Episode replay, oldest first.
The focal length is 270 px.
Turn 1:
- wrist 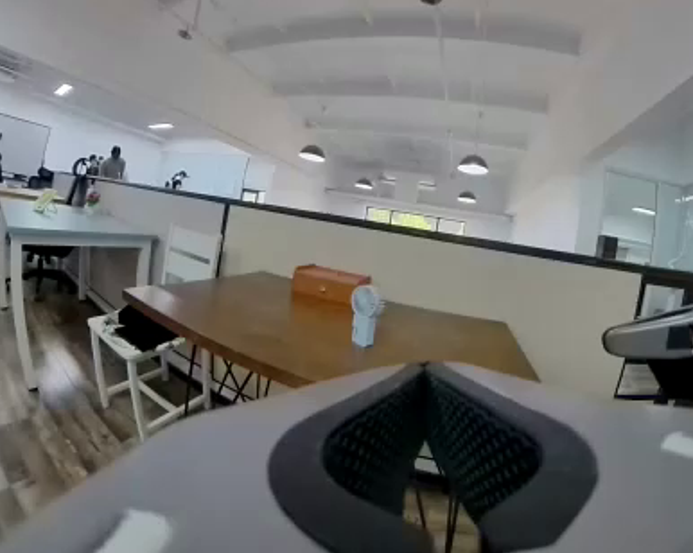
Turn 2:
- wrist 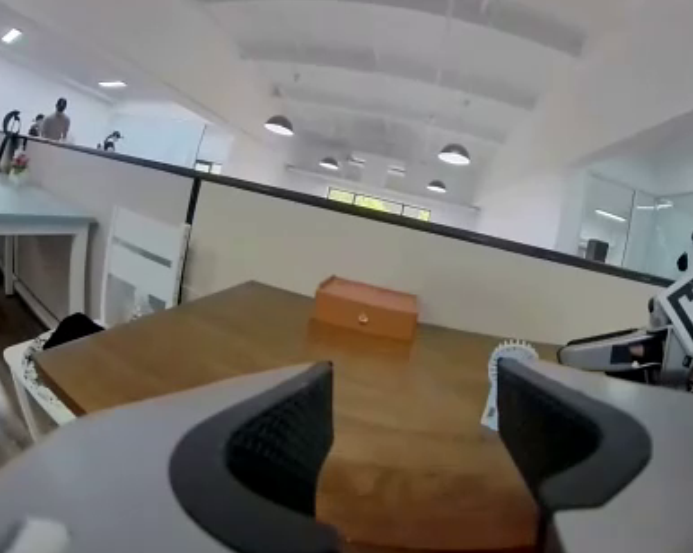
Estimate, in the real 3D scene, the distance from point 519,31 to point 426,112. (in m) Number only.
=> 2.42
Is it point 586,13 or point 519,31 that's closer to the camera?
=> point 586,13
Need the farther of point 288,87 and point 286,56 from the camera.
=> point 288,87
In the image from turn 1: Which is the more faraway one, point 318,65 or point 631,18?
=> point 318,65
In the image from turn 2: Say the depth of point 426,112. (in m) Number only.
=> 4.35
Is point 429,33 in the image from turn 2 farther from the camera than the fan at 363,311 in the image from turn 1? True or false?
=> True.
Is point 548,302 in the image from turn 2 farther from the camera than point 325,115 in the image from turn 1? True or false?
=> False.
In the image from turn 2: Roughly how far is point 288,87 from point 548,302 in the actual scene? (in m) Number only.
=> 6.03
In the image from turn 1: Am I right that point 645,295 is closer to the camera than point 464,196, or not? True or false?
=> True.
